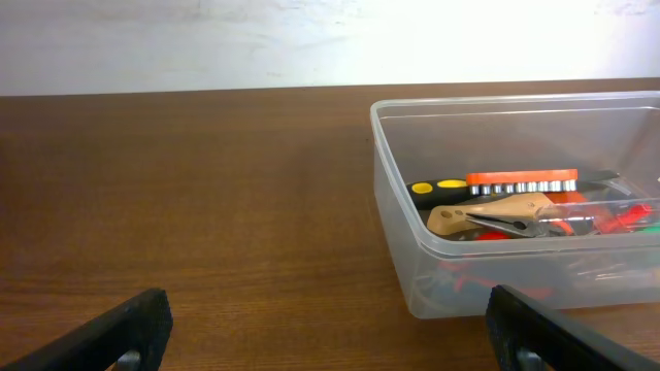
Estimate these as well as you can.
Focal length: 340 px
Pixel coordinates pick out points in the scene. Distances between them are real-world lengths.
The direct distance between the spot at 623,312 and the spot at 108,88 works out to 0.74 metres.
From the viewpoint, the spot at 130,33 is farther than the spot at 66,169 by approximately 0.11 metres.
Of the spot at 227,325 and the spot at 287,112, nearest the camera position is the spot at 227,325.
From where the picture was taken, the spot at 108,88 is about 0.57 metres away.
Of the spot at 623,312 and the spot at 444,39, the one in front from the camera's view is the spot at 623,312.
